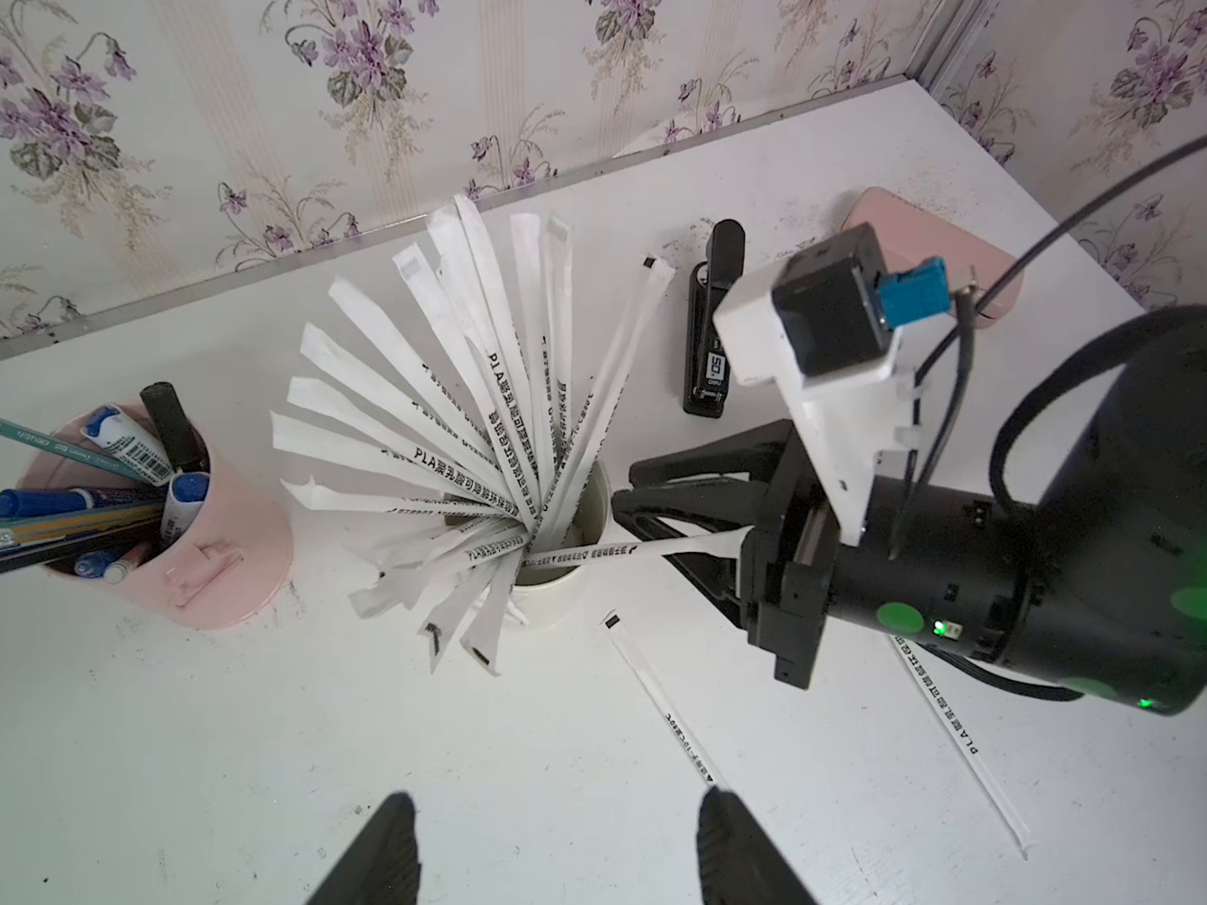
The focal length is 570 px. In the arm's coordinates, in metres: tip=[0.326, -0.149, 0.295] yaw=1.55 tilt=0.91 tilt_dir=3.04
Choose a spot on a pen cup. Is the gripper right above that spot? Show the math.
Pen cup: pixel (220, 571)
Spot straight below the gripper: (530, 792)
Offset right in the image ≈ -0.178 m
Offset up in the image ≈ 0.106 m
Image right, in the arm's axes = (cos(yaw), sin(yaw)) = (cos(1.55), sin(1.55)) = (0.021, 1.000)
Image up, in the arm's axes = (-sin(yaw), cos(yaw)) = (-1.000, 0.021)
Move = offset right × image right + offset up × image up = -0.178 × (0.021, 1.000) + 0.106 × (-1.000, 0.021) = (-0.110, -0.176) m
New position = tip + move = (0.326, -0.149) + (-0.110, -0.176) = (0.216, -0.325) m
Length of the move = √((-0.110)² + (-0.176)²) = 0.208 m
Lined up (within 0.02 m)? 0.208 ≥ 0.02, so no
